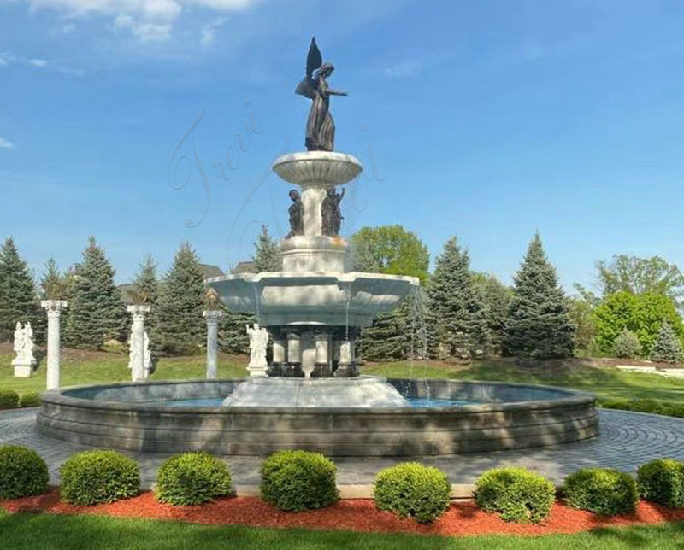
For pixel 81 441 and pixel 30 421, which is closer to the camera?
pixel 81 441

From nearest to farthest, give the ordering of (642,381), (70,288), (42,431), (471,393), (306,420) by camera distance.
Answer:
(306,420) → (42,431) → (471,393) → (642,381) → (70,288)

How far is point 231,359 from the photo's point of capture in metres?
44.1

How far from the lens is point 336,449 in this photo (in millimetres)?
10211

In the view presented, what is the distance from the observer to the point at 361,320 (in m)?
15.0

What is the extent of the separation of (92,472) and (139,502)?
2.14 feet

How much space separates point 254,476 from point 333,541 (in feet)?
8.75

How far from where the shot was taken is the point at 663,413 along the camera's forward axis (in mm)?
17047

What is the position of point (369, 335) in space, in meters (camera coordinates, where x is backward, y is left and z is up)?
(-44.34, -1.88, -4.08)

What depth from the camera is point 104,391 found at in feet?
56.4

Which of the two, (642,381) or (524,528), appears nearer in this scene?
(524,528)

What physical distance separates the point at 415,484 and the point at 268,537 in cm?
173

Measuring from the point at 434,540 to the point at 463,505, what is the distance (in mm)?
1272

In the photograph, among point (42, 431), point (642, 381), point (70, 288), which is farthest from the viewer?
point (70, 288)

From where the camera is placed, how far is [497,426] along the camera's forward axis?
35.7 feet

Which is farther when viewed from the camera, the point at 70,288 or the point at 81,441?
the point at 70,288

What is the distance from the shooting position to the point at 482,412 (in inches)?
423

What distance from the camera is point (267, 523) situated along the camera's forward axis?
277 inches

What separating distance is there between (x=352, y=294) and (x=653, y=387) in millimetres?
25921

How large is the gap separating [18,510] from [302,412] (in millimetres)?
4234

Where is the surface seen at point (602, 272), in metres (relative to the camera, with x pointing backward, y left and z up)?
(-77.69, -30.85, 0.25)

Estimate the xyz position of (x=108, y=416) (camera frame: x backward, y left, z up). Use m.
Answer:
(-11.36, 4.05, -2.45)

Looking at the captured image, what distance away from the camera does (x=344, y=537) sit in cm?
660
